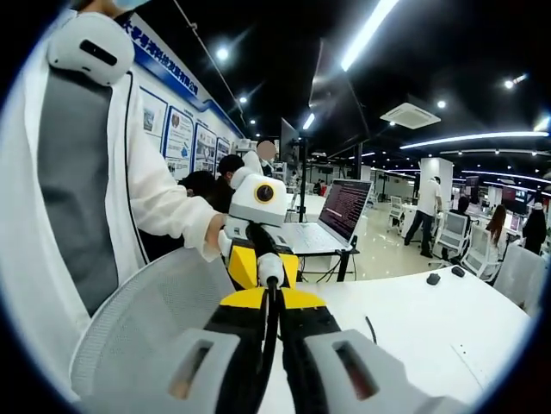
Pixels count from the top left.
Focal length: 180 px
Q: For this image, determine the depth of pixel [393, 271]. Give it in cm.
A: 211.2 cm or so.
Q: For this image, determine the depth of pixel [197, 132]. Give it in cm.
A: 253.1 cm or so.
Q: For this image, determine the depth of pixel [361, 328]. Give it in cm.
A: 37.7 cm or so.
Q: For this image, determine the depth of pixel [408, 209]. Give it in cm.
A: 334.0 cm or so.
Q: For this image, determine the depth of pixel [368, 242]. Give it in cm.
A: 328.6 cm or so.
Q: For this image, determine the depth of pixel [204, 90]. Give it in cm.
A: 244.8 cm or so.
